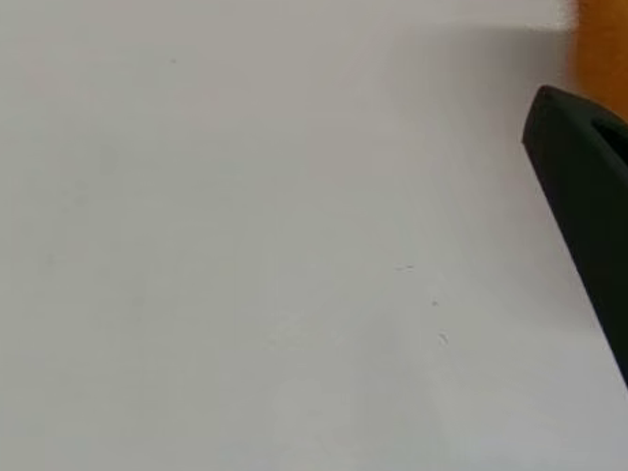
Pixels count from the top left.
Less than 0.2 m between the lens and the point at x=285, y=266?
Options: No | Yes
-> No
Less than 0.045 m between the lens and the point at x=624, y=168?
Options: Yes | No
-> No
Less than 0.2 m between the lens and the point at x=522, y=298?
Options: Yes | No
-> No
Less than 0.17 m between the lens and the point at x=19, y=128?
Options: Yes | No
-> No
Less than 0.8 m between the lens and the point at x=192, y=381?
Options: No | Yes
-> Yes
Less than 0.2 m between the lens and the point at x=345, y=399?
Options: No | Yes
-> No
